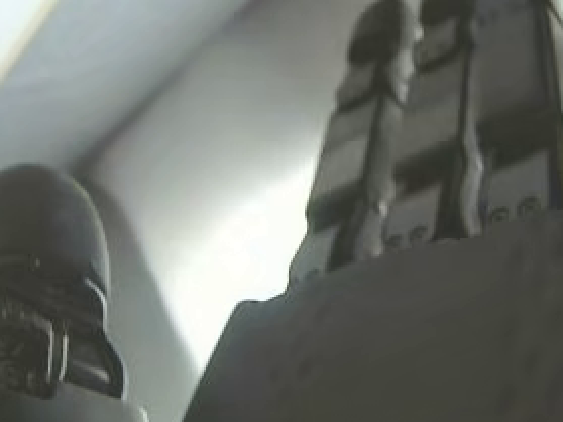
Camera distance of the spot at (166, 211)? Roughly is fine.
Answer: Close to 49 centimetres.
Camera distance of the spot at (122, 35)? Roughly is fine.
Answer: Close to 33 centimetres.
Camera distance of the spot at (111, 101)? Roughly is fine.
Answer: Close to 42 centimetres.
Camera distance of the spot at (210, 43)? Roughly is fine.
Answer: Close to 42 centimetres.
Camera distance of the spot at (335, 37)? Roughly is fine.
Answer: Close to 37 centimetres.
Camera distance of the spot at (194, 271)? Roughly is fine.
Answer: Close to 50 centimetres.
